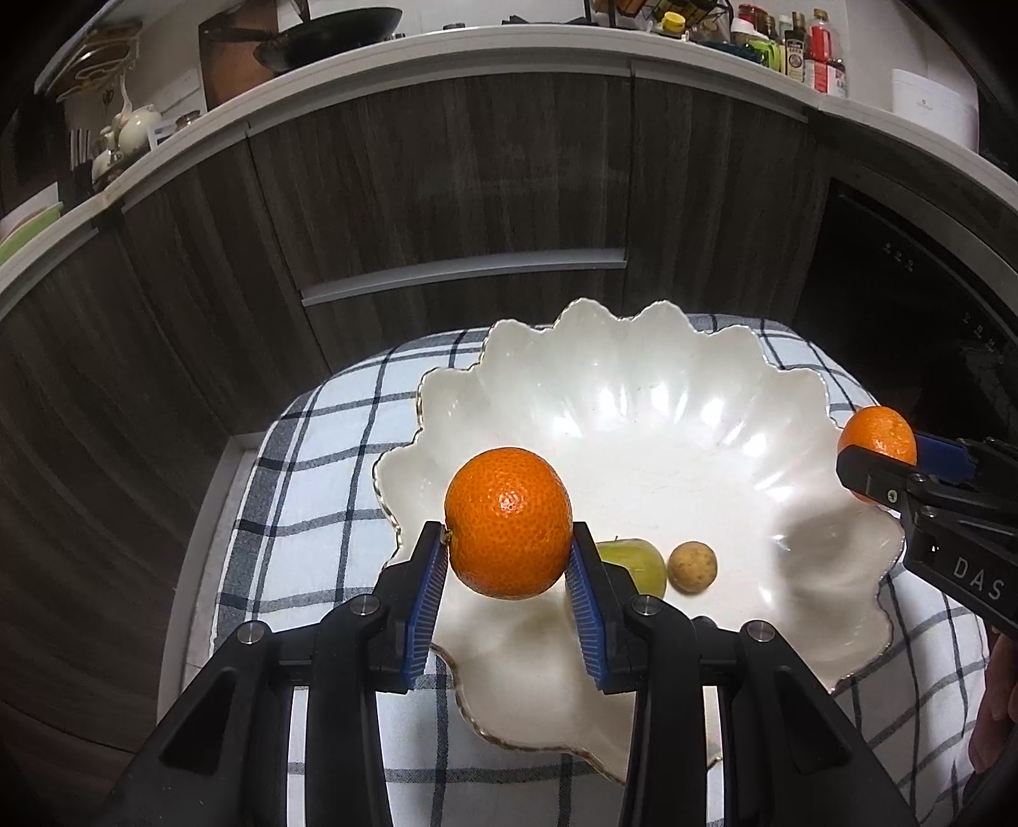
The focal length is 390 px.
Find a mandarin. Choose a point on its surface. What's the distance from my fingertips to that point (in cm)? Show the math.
Where the fingertips would meet: pixel (503, 534), depth ≈ 13.1 cm
Mandarin: pixel (507, 500), depth ≈ 9.7 cm
Ahead = object depth − fingertip depth = 9.7 − 13.1 = -3.4 cm
Right of the fingertips ≈ 0.1 cm
Down from the fingertips ≈ -1.8 cm
Straight-line distance = √(ahead² + right² + down²) = √((-3.4)² + 0.1² + (-1.8)²) = 3.8 cm
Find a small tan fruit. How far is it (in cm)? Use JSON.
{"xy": [691, 563], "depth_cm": 17.1}
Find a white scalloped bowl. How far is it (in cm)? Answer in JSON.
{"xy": [673, 434], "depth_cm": 25.4}
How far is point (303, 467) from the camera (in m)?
0.261
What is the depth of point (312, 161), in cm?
43.2
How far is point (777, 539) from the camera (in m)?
0.190
